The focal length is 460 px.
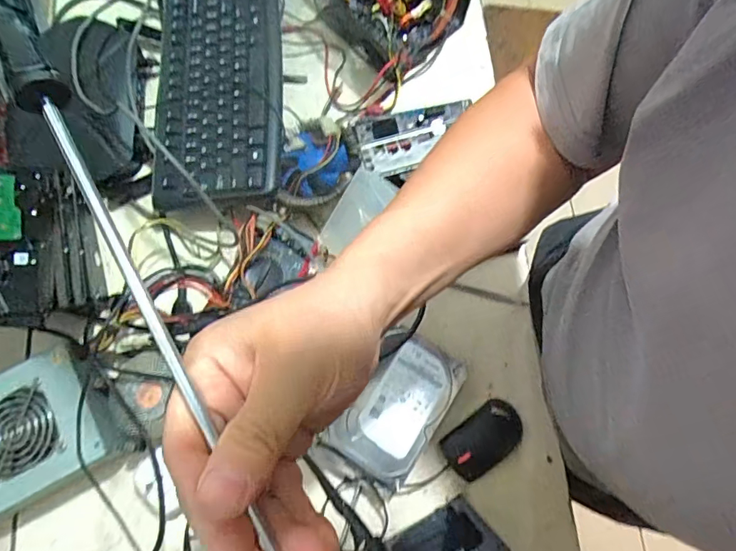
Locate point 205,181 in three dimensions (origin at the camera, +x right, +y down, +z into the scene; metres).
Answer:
(-0.179, -0.104, 0.513)

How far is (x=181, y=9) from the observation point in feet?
1.816

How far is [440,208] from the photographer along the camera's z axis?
10.53 inches

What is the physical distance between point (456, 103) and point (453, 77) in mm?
43

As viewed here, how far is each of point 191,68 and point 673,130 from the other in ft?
1.664

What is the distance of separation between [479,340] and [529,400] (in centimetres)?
9.2

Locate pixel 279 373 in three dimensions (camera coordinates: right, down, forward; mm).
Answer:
(-33, 37, 176)

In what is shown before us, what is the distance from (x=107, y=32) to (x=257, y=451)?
22.69 inches

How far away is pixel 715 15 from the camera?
0.183 metres

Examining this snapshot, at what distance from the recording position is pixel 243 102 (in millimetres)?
533

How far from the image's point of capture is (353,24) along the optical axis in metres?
0.584

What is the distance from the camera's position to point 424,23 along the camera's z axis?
0.625 m

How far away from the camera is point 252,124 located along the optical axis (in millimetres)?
527

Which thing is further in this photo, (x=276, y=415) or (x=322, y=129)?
(x=322, y=129)

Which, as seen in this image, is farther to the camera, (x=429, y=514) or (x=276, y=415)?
(x=429, y=514)

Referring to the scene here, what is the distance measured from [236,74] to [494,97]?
1.117ft

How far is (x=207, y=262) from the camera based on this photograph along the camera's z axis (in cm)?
54.6

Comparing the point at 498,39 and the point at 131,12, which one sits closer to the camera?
the point at 131,12

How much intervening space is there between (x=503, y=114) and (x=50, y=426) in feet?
1.605

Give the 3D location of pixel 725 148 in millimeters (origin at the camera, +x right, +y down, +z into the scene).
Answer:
(147, -52, 191)

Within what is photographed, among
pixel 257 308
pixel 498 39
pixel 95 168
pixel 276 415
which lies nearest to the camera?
pixel 276 415

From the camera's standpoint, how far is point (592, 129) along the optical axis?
0.901 ft

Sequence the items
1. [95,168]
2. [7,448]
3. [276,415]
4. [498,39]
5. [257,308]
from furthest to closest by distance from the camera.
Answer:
[498,39] → [95,168] → [7,448] → [257,308] → [276,415]
